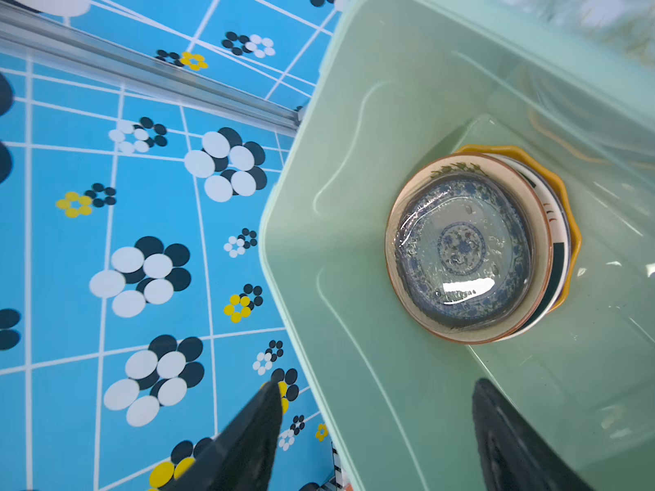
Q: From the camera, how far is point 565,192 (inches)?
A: 8.4 in.
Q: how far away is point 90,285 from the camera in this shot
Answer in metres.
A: 0.416 m.
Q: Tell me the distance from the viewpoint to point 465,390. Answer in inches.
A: 10.6 in.
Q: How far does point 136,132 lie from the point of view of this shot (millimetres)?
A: 470 mm.
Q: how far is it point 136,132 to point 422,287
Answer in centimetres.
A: 48.0 cm.
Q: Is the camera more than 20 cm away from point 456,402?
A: Yes.
